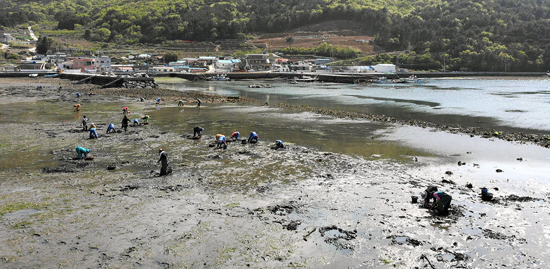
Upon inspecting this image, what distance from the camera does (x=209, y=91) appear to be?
5969cm

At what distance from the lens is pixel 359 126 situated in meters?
26.2

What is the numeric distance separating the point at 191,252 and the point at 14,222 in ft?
16.2

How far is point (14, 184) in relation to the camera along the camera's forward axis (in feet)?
42.3

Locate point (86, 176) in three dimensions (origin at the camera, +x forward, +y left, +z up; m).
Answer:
(13.93, 6.70, -1.49)

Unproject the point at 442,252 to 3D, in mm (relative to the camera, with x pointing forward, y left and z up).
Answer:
(8625, -3689, -2593)

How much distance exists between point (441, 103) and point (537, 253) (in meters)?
37.4

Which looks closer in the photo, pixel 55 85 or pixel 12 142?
pixel 12 142

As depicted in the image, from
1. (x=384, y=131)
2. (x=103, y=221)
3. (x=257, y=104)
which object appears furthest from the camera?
(x=257, y=104)

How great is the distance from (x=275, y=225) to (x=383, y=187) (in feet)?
15.4

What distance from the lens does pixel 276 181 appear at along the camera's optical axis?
1362 cm

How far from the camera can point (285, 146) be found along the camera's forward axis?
19422 millimetres

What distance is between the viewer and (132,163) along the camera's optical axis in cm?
1570

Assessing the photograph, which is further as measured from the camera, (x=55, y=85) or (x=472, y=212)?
(x=55, y=85)

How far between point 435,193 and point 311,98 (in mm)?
37680

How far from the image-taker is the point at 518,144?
20234 mm

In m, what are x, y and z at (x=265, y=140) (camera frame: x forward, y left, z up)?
(20.91, 0.51, -0.32)

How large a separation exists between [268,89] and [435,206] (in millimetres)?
55173

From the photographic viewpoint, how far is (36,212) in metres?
10.6

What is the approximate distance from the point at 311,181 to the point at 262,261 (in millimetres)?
5642

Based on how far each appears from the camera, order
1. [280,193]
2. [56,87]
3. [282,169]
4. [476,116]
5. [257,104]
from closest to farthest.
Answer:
[280,193] → [282,169] → [476,116] → [257,104] → [56,87]

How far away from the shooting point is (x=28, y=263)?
7.93 metres

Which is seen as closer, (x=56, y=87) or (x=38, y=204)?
(x=38, y=204)
